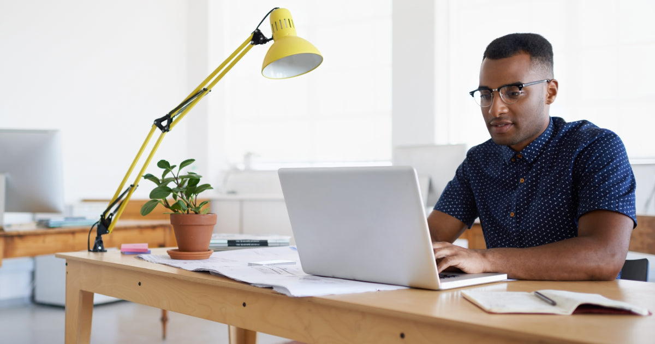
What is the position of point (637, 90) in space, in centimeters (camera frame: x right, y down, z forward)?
(222, -59, 400)

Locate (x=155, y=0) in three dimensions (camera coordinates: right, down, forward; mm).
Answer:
(-1687, -1676, 5461)

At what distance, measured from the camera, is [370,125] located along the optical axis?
524cm

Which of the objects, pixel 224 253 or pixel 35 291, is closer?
pixel 224 253

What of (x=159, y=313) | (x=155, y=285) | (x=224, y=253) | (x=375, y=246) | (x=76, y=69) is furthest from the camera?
(x=76, y=69)

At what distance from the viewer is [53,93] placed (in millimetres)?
4410

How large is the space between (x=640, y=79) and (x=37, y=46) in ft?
14.8

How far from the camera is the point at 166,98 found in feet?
18.2

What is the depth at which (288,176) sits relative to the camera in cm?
103

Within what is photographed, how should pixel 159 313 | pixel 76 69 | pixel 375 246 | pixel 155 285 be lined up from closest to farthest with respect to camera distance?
pixel 375 246 → pixel 155 285 → pixel 159 313 → pixel 76 69

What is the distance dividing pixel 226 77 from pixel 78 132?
1.76 m

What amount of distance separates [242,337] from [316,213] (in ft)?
3.01

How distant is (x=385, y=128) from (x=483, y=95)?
3801 mm

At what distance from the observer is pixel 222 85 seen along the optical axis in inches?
234

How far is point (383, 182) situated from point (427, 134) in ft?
12.8

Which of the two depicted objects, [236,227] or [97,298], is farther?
[236,227]

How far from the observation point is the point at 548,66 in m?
1.38

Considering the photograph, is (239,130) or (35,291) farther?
(239,130)

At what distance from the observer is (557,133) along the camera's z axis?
140 cm

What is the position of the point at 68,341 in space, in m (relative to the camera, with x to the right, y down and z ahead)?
(-0.70, 0.46, 1.51)

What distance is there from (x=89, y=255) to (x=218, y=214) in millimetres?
3419

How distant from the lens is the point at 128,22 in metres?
5.13

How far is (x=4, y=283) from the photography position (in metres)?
3.94
